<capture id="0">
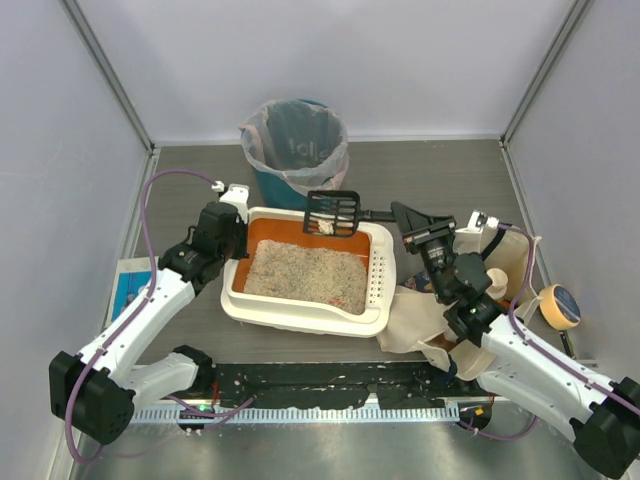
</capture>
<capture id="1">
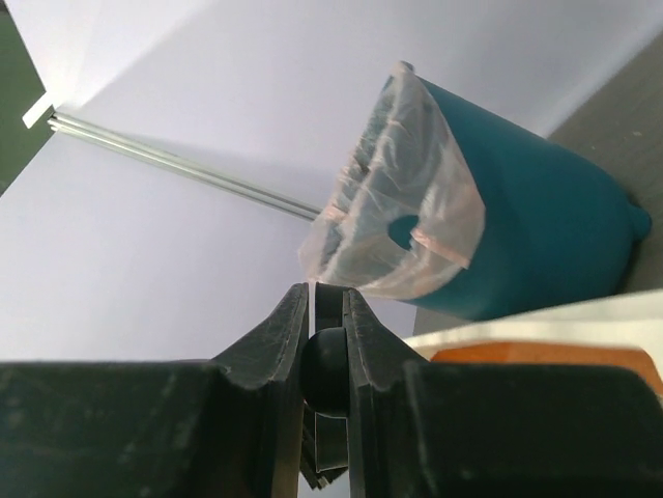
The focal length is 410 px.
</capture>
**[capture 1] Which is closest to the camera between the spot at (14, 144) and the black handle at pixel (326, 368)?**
The black handle at pixel (326, 368)

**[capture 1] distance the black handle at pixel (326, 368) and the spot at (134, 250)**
34.0 inches

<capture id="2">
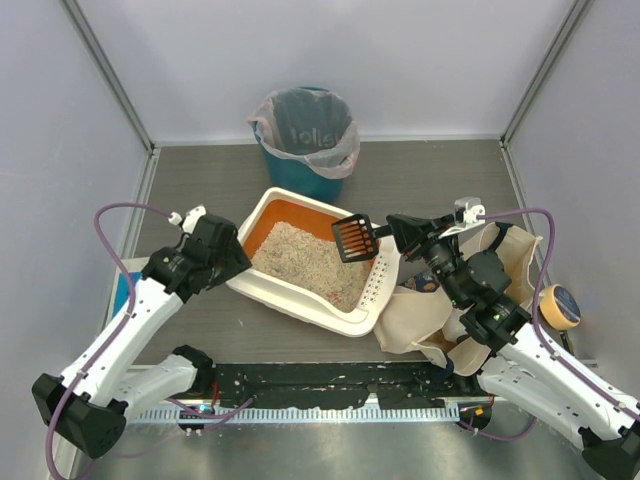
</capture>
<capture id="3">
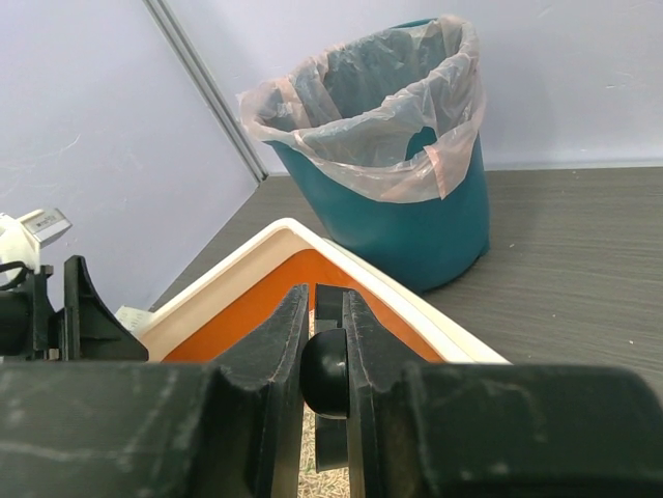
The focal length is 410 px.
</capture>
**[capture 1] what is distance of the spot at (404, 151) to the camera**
12.2 inches

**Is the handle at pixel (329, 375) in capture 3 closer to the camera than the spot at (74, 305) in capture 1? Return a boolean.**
True

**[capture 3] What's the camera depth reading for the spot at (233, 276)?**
19.5 inches

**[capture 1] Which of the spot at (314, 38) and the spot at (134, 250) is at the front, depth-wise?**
The spot at (314, 38)

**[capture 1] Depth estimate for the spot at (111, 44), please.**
27.7 inches

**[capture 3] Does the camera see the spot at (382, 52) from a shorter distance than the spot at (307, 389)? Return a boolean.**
False

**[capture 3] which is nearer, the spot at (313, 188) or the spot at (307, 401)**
The spot at (307, 401)

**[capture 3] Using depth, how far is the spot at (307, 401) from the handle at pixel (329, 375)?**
0.4 inches

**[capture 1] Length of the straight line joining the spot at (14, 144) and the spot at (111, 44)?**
65.7 inches

